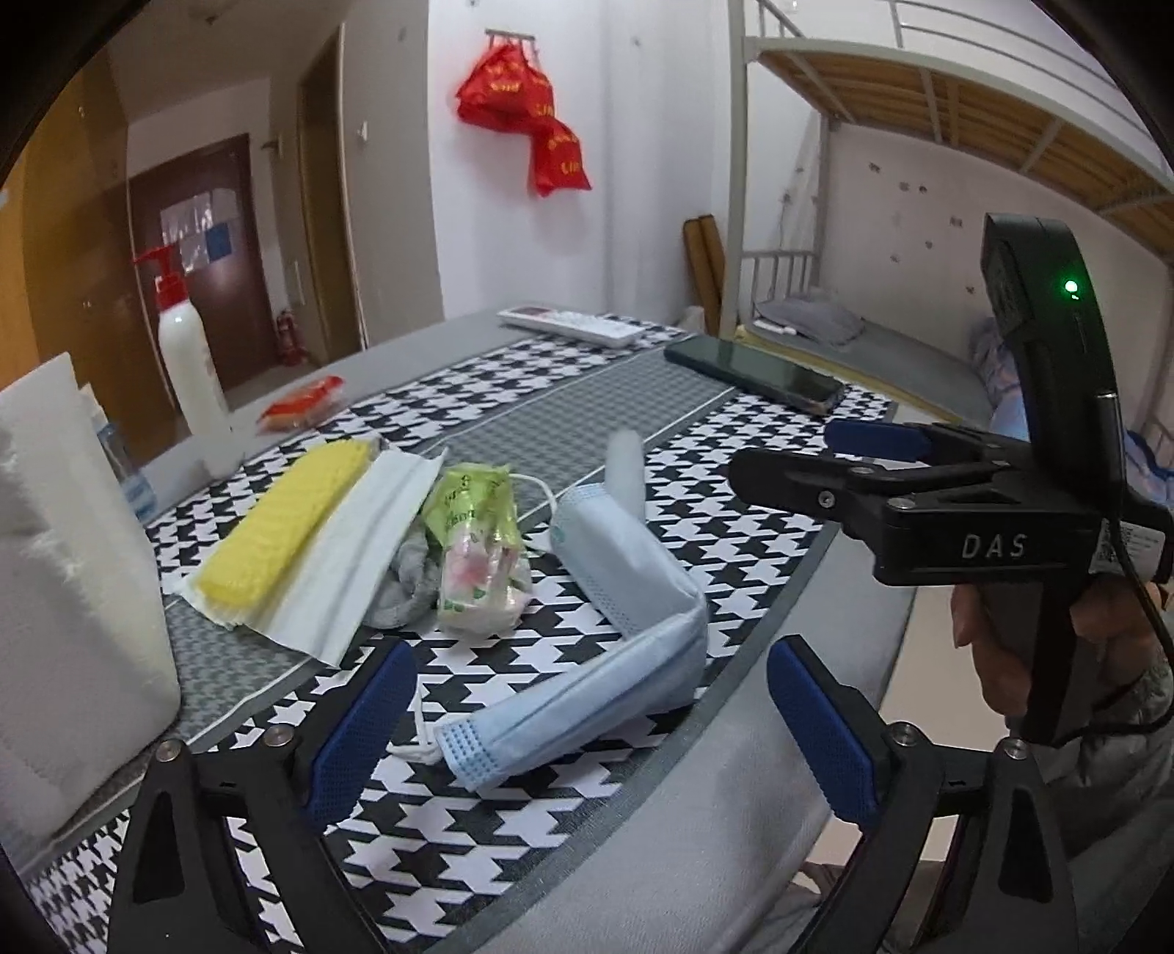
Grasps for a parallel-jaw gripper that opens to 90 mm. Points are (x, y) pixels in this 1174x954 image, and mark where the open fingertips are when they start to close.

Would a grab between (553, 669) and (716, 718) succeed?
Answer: Yes

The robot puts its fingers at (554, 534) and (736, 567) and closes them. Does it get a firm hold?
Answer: No

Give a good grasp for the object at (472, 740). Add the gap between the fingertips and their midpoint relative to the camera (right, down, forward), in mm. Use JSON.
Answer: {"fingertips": [[536, 584], [746, 626]], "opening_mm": 83, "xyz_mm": [18, 36, 166]}

